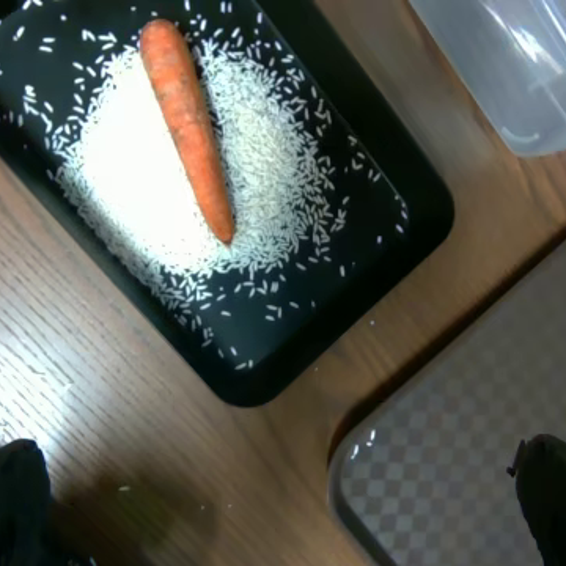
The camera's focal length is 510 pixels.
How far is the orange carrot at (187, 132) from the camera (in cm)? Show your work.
Physical size ~ 2.2 cm
Edge pixels: (174, 138), (210, 124)
Apparent size = sqrt((210 - 174)**2 + (138 - 124)**2) = 39 px
Distance = focal length * physical size / apparent size = 510 * 2.2 / 39 = 28.8 cm
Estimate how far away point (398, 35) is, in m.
0.343
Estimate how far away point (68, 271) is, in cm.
30.0
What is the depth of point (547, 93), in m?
0.299
